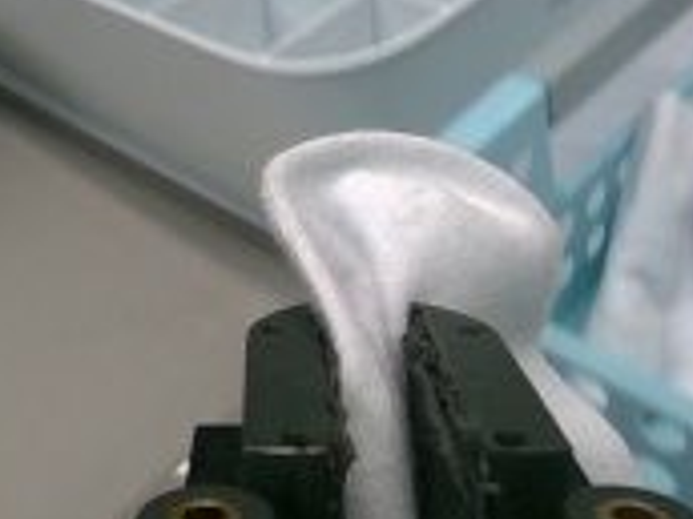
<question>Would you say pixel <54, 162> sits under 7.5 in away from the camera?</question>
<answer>No</answer>
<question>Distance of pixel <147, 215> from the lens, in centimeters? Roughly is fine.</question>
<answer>Around 32 cm.</answer>
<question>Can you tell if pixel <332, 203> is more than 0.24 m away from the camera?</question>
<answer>No</answer>
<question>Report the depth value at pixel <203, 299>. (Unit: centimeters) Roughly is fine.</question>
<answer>I'd estimate 29 cm.</answer>
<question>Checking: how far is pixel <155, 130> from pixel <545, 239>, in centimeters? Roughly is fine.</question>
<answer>That's roughly 22 cm.</answer>
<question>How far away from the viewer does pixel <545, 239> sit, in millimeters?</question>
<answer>133 mm, roughly.</answer>
